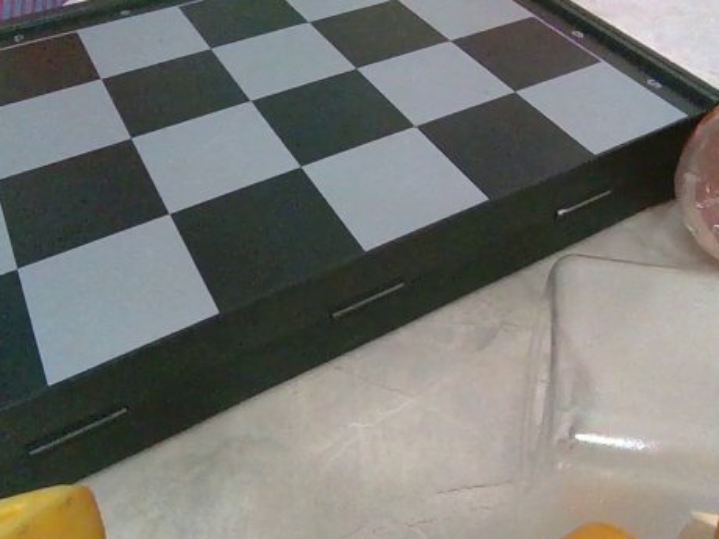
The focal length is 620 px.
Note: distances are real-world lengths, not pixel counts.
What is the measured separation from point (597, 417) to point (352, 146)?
114mm

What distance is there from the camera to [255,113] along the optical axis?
205 millimetres

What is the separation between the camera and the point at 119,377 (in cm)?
14.7

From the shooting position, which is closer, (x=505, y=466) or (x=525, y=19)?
(x=505, y=466)

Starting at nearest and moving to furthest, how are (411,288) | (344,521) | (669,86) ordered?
(344,521), (411,288), (669,86)

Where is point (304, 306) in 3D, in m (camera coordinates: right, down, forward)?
(-0.014, 0.010, 0.163)

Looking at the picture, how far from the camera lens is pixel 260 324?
6.24 inches

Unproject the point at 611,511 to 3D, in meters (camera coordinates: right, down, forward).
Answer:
(0.050, 0.048, 0.117)

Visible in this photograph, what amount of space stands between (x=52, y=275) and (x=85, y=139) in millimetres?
57

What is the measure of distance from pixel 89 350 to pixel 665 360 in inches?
4.94

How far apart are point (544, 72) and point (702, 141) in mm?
60

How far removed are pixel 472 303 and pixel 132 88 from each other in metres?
0.14

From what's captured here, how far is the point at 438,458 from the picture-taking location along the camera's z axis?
0.531ft

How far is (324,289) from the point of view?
0.532 feet

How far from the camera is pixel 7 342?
147mm

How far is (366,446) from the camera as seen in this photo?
0.17 meters

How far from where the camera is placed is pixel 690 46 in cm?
30.0

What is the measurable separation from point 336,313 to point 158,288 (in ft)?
0.15

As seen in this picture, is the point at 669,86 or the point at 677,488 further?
the point at 669,86

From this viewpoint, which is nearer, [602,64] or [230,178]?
[230,178]

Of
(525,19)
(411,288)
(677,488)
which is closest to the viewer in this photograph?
(677,488)

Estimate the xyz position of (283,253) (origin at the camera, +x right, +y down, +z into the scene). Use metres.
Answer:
(-0.019, -0.004, 0.162)

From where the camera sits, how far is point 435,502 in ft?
0.51
